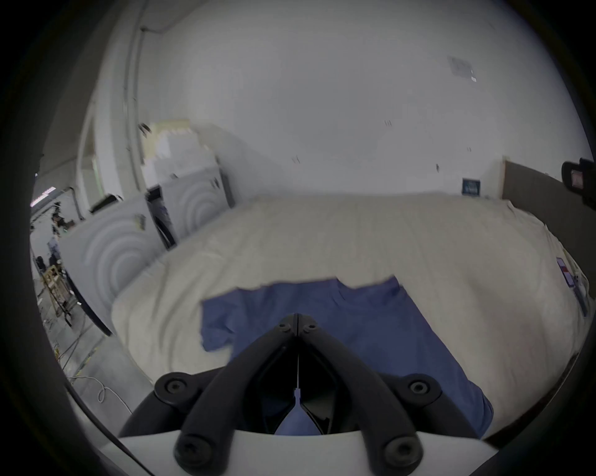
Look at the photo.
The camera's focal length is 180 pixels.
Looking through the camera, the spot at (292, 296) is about 15.2 inches away.
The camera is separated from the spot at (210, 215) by 45.8 inches.
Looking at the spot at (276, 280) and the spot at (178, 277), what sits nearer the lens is the spot at (276, 280).
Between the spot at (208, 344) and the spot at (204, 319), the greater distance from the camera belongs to the spot at (204, 319).
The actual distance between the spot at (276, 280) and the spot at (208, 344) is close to 9.1 inches.
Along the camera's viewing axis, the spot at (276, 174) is 49.0 inches out.
